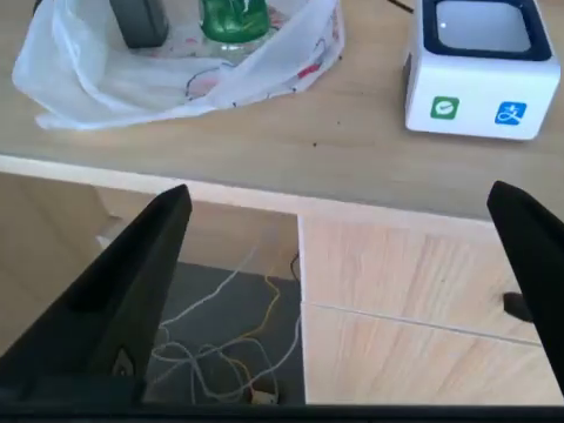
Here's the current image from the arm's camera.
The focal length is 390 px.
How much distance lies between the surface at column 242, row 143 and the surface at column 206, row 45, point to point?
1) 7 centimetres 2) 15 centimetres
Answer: 2
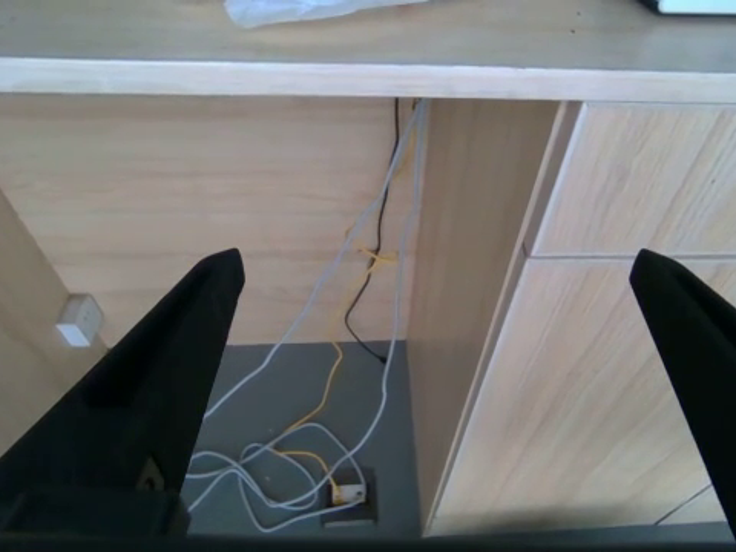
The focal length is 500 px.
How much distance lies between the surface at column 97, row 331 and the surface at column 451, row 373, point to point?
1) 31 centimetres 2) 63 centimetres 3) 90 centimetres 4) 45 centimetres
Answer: 3
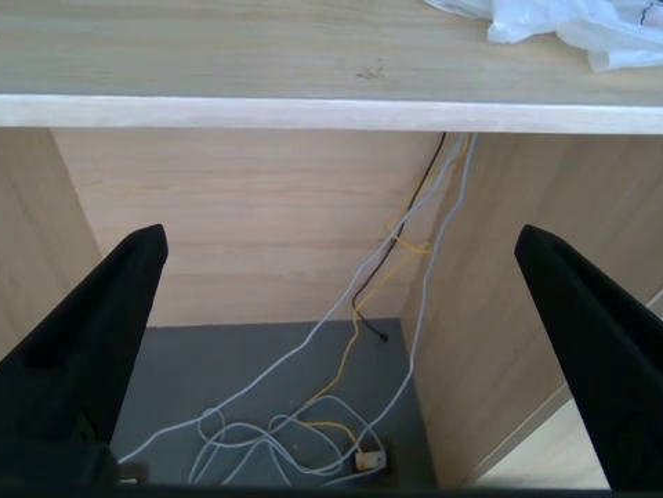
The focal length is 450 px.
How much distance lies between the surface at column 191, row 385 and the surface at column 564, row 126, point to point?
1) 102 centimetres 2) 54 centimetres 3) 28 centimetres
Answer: 1
